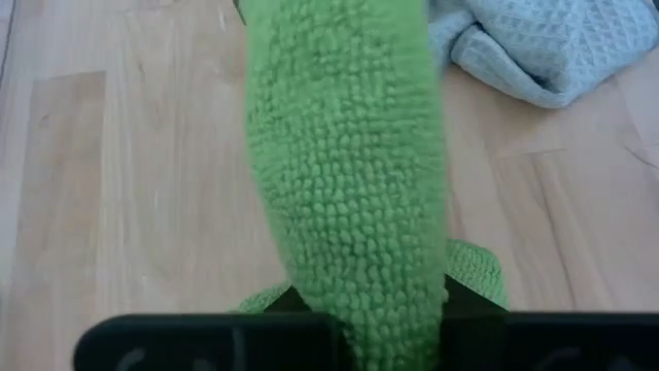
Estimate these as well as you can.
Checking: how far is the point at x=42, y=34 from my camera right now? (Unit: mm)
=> approx. 225 mm
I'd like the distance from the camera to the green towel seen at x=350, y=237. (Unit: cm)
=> approx. 6.3 cm
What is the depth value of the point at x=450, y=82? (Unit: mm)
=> approx. 206 mm
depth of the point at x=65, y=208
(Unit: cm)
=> approx. 19.3 cm
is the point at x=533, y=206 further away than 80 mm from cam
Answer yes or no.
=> yes
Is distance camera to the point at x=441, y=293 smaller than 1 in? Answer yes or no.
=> no
